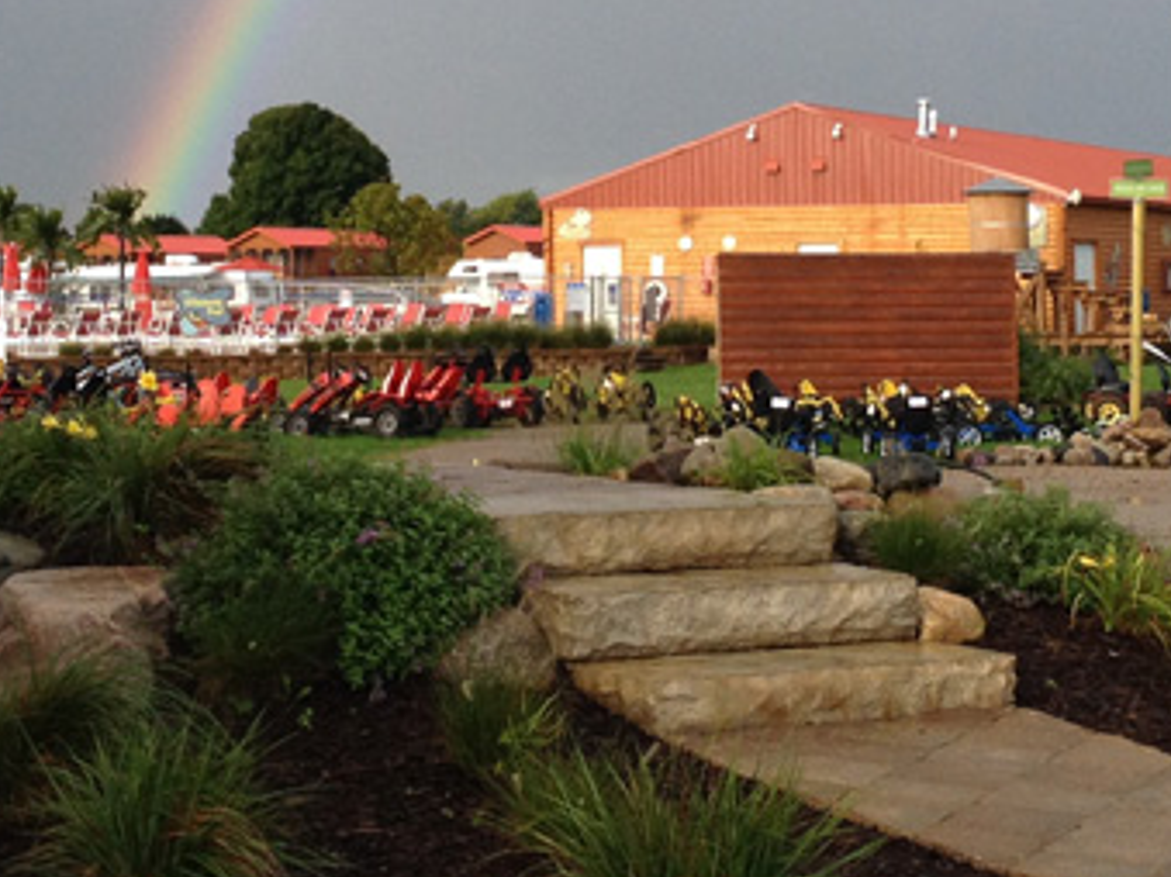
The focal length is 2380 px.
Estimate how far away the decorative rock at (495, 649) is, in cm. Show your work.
Opposite edges: (434, 667), (557, 667)
Physical size ≈ 35.9 cm
Apparent size = 557 - 434 = 123 px
Distance from the camera = focal length × physical size / apparent size = 2380 × 35.9 / 123 = 694.7 cm
